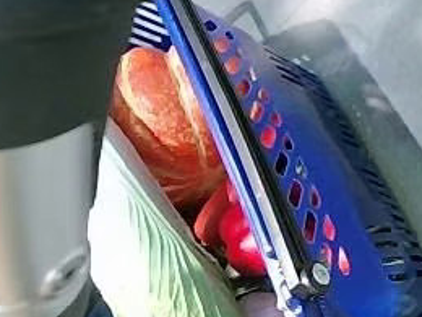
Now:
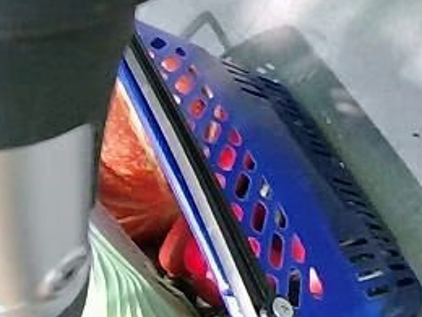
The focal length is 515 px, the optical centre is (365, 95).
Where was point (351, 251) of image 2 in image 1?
[376, 237]
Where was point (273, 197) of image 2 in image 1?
[308, 177]
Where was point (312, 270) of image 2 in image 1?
[341, 249]
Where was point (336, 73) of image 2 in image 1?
[369, 69]
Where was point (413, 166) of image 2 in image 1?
out of view
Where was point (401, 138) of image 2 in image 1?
out of view
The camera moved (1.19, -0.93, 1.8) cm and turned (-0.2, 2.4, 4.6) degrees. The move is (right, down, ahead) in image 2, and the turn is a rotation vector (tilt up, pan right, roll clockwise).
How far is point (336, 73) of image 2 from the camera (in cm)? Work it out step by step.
In image 1: (369, 69)
Lens distortion: small
Corrected for the turn = (369, 69) rotated by (0.2, -2.4, -4.6) degrees = (345, 68)
Parallax in x = 345 − 336 = 9 px, too small to triangulate
Depth ≈ 66.1 cm
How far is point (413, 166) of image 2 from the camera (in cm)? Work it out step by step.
In image 1: out of view, so can't triangulate
Depth ≈ 59.5 cm
